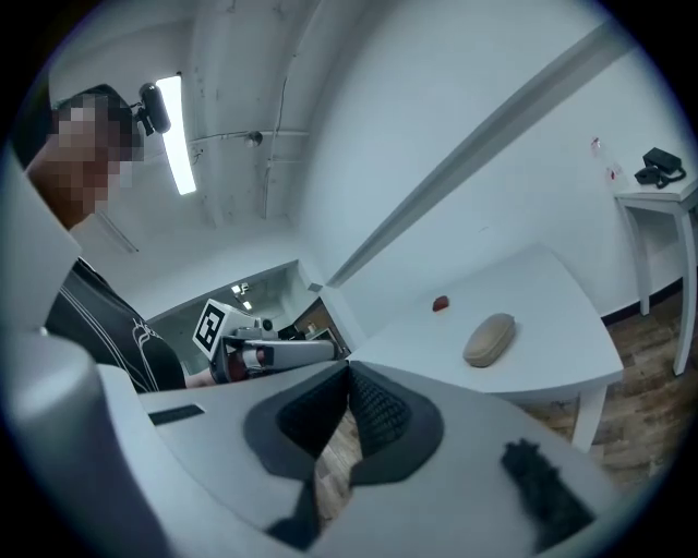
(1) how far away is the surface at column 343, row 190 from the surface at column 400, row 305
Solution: around 1.24 m
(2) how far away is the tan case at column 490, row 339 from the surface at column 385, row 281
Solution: around 1.37 m
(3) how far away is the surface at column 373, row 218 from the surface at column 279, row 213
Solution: around 1.88 m
